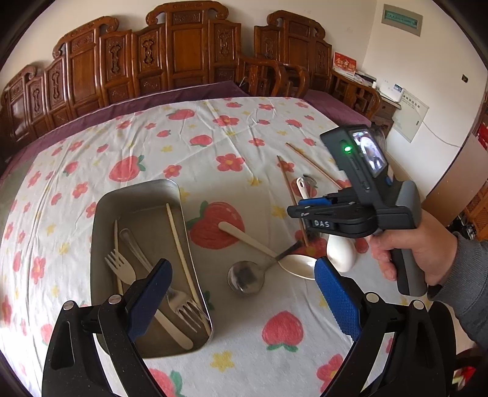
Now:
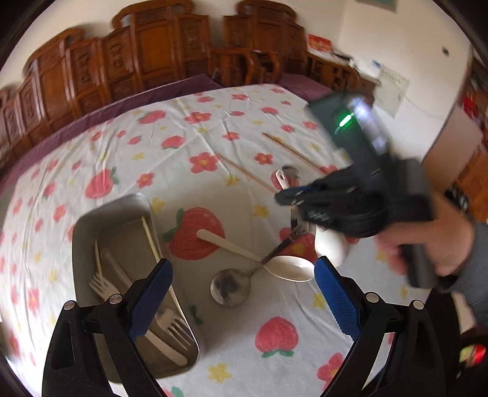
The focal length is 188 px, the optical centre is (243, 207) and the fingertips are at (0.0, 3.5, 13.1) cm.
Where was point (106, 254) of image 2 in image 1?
[125, 233]
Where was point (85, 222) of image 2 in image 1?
[109, 200]
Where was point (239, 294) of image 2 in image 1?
[254, 285]
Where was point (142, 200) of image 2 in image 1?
[172, 187]
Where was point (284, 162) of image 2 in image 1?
[304, 171]
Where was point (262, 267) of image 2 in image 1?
[276, 263]
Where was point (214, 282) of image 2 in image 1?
[231, 271]
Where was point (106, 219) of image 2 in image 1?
[131, 200]
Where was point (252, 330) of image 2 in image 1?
[261, 321]
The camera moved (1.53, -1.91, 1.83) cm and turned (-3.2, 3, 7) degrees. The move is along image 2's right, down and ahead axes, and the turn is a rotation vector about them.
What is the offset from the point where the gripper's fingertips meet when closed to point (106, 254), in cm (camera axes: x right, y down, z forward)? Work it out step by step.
In image 1: (125, 233)
Lens distortion: too large to triangulate
Depth by eye: about 20.7 cm
Right of the camera: about -19.2 cm
Down from the camera: about 6.5 cm
From the fingertips = (right, down, depth) - fingertips = (-19.2, 6.5, 20.7) - (0.0, 3.5, 13.1) = (-19.2, 3.0, 7.6) cm
Between the fingers? no
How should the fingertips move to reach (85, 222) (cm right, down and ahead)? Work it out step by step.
In image 1: (109, 200)
Lens distortion: too large to triangulate
Depth by eye: about 18.5 cm
Right of the camera: about -21.3 cm
Down from the camera: about 1.9 cm
From the fingertips = (right, down, depth) - fingertips = (-21.3, 1.9, 18.5) - (0.0, 3.5, 13.1) = (-21.3, -1.6, 5.4) cm
Between the fingers? no
